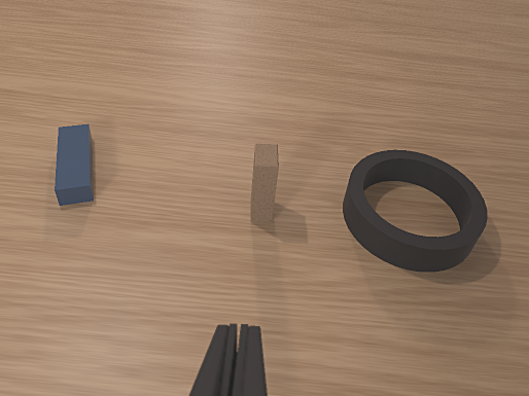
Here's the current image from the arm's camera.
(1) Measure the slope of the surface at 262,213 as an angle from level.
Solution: 90°
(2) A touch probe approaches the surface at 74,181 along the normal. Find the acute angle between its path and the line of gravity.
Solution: 1°
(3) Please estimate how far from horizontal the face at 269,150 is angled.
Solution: 0°
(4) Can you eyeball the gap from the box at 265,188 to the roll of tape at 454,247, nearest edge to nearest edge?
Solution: 5 cm
